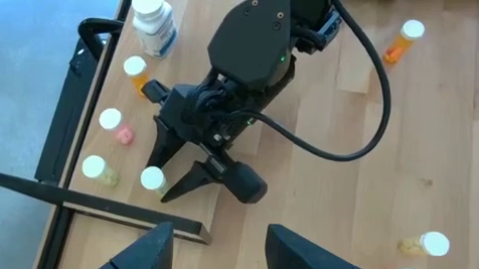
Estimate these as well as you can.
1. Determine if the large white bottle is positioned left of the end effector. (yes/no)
yes
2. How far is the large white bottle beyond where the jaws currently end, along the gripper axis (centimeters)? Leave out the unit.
35
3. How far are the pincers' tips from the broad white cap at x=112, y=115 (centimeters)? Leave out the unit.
31
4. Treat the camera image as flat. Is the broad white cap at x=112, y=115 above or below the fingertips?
above
